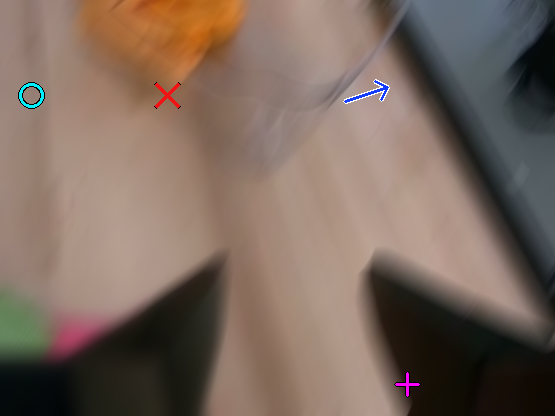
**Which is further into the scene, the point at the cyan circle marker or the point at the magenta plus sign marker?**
The point at the cyan circle marker.

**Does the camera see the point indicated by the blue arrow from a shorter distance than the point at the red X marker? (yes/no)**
No.

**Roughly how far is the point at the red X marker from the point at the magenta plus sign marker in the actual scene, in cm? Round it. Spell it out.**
Thirty-one centimetres.

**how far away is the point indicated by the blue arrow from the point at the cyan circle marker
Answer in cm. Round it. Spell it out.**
Thirty-five centimetres.

